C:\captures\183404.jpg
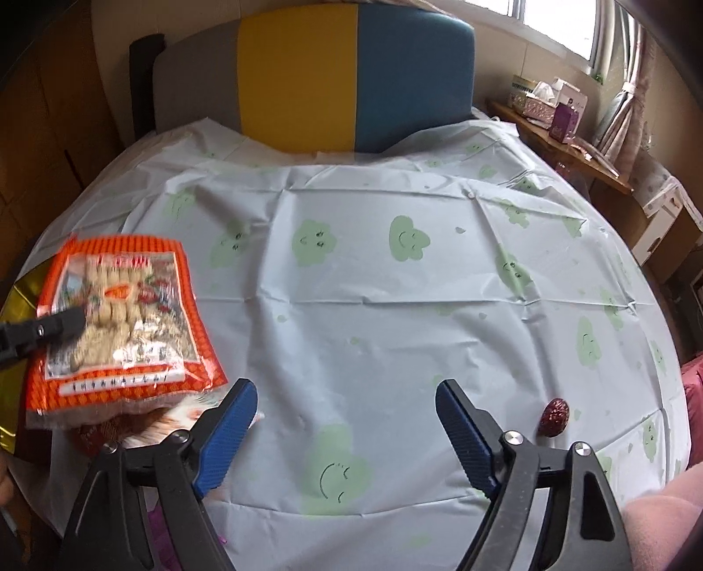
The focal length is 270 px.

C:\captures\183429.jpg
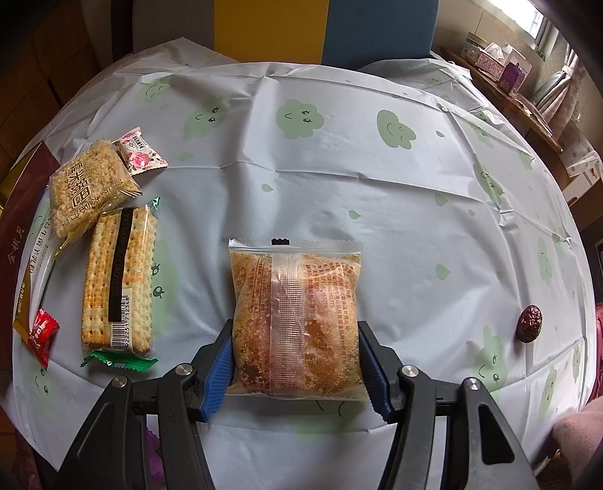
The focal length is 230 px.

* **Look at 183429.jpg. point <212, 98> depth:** 18.7 cm
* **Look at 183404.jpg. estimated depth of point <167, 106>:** 59.9 cm
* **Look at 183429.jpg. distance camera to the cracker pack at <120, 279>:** 10.1 cm
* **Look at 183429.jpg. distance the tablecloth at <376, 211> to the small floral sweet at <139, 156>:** 18.9 cm
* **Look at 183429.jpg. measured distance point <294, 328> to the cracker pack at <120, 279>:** 9.8 cm
